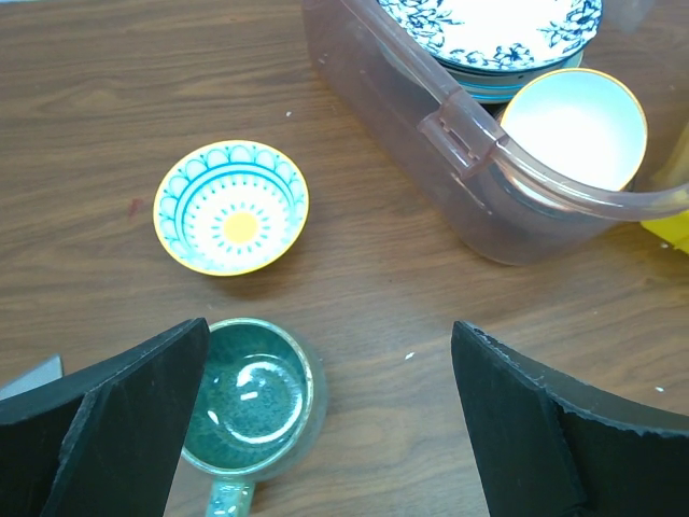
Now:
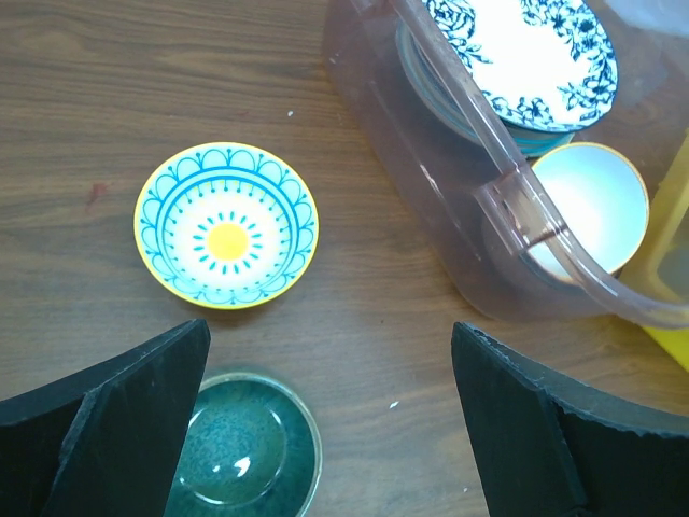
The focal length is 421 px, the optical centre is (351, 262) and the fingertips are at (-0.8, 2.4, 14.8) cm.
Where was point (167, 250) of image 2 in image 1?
[188, 238]
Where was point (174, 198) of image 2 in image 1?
[190, 196]
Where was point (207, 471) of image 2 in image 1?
[237, 421]
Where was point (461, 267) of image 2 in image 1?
[466, 221]
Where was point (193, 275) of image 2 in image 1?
[212, 257]
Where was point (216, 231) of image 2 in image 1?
[230, 220]
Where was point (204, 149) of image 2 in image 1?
[206, 150]
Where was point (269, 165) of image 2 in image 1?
[263, 154]
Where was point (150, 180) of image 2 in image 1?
[164, 181]
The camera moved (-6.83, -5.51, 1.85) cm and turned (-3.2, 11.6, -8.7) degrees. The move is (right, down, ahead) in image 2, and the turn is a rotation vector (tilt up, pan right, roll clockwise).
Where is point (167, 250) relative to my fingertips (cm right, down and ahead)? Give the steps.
Same point in image 1: (188, 238)
Lens distortion: small
With the camera's turn undone = (188, 238) rotated by (3.2, -11.6, 8.7) degrees = (87, 176)
Parallax in x = 87 - 167 = -80 px
Pixels from centre = 87 - 351 = -264 px
Depth = (focal length · move right - pixels from centre · move ahead) / parallax = (421 · (-6.83) - (-264) · 1.85) / (-80) = (-2875.43 - (-488.4)) / (-80) = -2387.03 / (-80) = 29.8 cm
Right of the camera = (x - centre x) · depth / focal length = (167 - 351) · 29.8 / 421 = -13.0 cm
Down from the camera = (y - centre y) · depth / focal length = (250 - 262) · 29.8 / 421 = -0.8 cm
Offset = (right, down, depth) - fingertips = (-13.0, -0.8, 29.8) - (-0.8, 2.4, 14.8) = (-12.2, -3.2, 15.0) cm
Between the fingers? no
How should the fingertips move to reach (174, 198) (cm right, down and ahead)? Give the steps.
Same point in image 1: (190, 196)
Lens distortion: small
With the camera's turn undone = (190, 196) rotated by (3.2, -11.6, 8.7) degrees = (96, 130)
Parallax in x = 96 - 174 = -78 px
Pixels from centre = 96 - 351 = -255 px
Depth = (focal length · move right - pixels from centre · move ahead) / parallax = (421 · (-6.83) - (-255) · 1.85) / (-78) = (-2875.43 - (-471.75)) / (-78) = -2403.68 / (-78) = 30.8 cm
Right of the camera = (x - centre x) · depth / focal length = (174 - 351) · 30.8 / 421 = -12.9 cm
Down from the camera = (y - centre y) · depth / focal length = (198 - 262) · 30.8 / 421 = -4.7 cm
Offset = (right, down, depth) - fingertips = (-12.9, -4.7, 30.8) - (-0.8, 2.4, 14.8) = (-12.1, -7.1, 16.0) cm
Between the fingers? no
